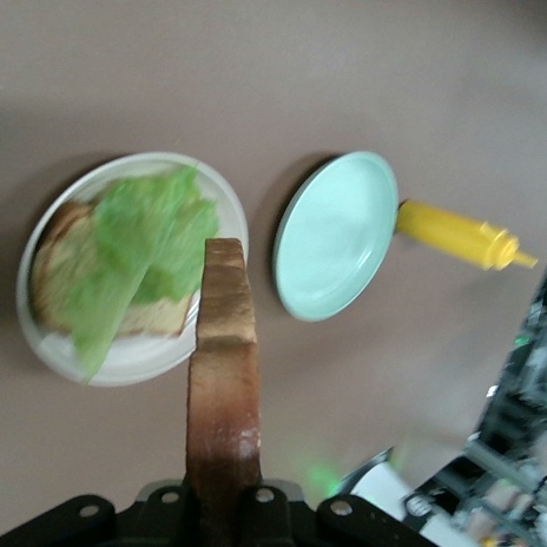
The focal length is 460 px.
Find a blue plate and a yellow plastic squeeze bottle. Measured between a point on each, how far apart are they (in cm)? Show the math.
Blue plate: pixel (335, 235), depth ~ 55.8 cm
Yellow plastic squeeze bottle: pixel (483, 244), depth ~ 54.6 cm
Difference in the image plane ~ 17.7 cm
Depth difference = 55.8 - 54.6 = 1.2 cm
Straight-line distance = sqrt(difference in the image plane**2 + depth difference**2) = sqrt(17.7**2 + 1.2**2) = 17.7 cm
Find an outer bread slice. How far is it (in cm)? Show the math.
Position in the image: (224, 382)
Edge pixels: (188, 402), (258, 402)
Size in the image = 258 - 188 = 70 px
True size ~ 2.0 cm
Distance from the camera = focal length * true size / size in the image = 460 * 2.0 / 70 = 13.1 cm
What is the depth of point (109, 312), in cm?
31.9
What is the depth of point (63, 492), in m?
0.444
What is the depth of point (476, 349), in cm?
117.2
